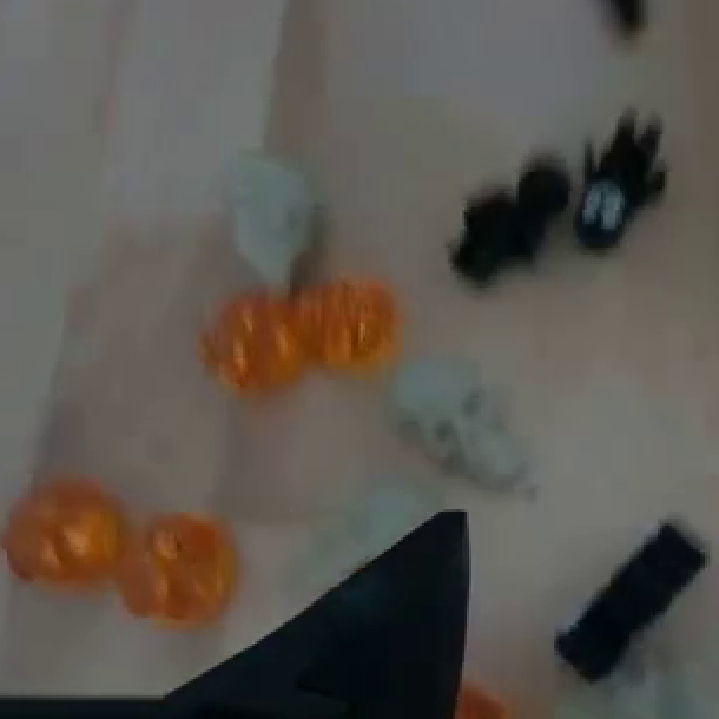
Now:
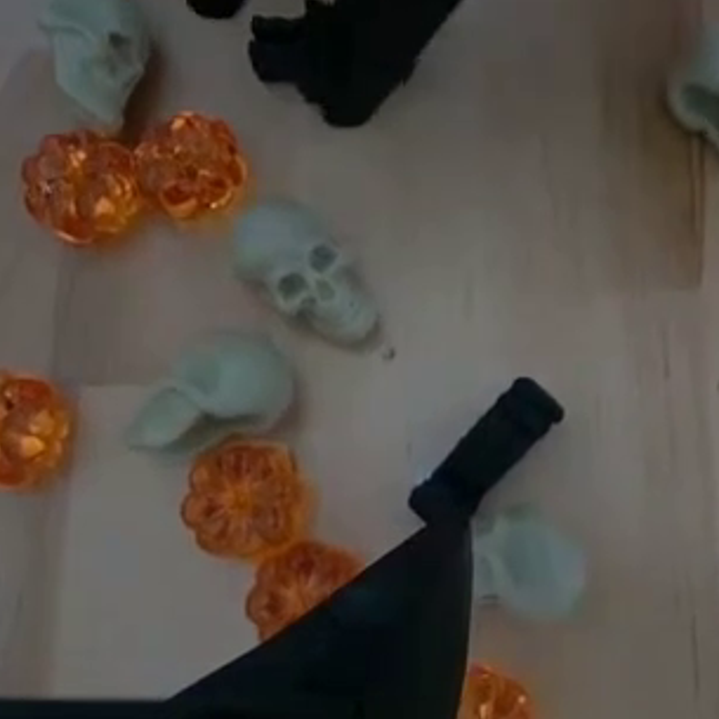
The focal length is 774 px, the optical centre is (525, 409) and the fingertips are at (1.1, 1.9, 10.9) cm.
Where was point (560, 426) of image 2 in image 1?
[702, 572]
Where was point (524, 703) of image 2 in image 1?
out of view
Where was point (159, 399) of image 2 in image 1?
[317, 544]
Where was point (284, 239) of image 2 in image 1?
[438, 389]
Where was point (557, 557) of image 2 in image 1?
[711, 714]
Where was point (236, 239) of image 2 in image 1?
[391, 386]
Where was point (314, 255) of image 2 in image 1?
[466, 403]
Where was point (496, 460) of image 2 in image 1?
[641, 607]
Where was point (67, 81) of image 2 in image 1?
[244, 244]
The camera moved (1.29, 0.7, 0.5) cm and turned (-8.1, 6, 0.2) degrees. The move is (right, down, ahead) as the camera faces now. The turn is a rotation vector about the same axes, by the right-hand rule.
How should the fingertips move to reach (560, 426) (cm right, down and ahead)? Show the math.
Same point in image 1: (702, 572)
Lens distortion: small
Without the rotation = (702, 572) rotated by (8.1, -6, -0.2) degrees = (616, 458)
Disparity in x = 616 - 560 = 56 px
Pixels from centre = 616 - 525 = 91 px
Depth = (focal length · move right - pixels from centre · move ahead) / disparity = (774 · 1.29 - 91 · 0.5) / 56 = (998.46 - 45.5) / 56 = 952.96 / 56 = 17.0 cm
Right of the camera = (x - centre x) · depth / focal length = (560 - 525) · 17.0 / 774 = 0.8 cm
Down from the camera = (y - centre y) · depth / focal length = (426 - 409) · 17.0 / 774 = 0.4 cm
Offset = (right, down, depth) - fingertips = (0.8, 0.4, 17.0) - (1.1, 1.9, 10.9) = (-0.3, -1.5, 6.1) cm
Between the fingers? no
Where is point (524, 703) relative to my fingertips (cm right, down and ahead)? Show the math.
Same point in image 1: out of view, so can't triangulate
Depth by eye ≈ 14.6 cm
Right of the camera = (x - centre x) · depth / focal length = (524 - 525) · 14.6 / 774 = 0.0 cm
Down from the camera = (y - centre y) · depth / focal length = (703 - 409) · 14.6 / 774 = 5.5 cm
Offset = (right, down, depth) - fingertips = (0.0, 5.5, 14.6) - (1.1, 1.9, 10.9) = (-1.1, 3.6, 3.7) cm
Between the fingers? no
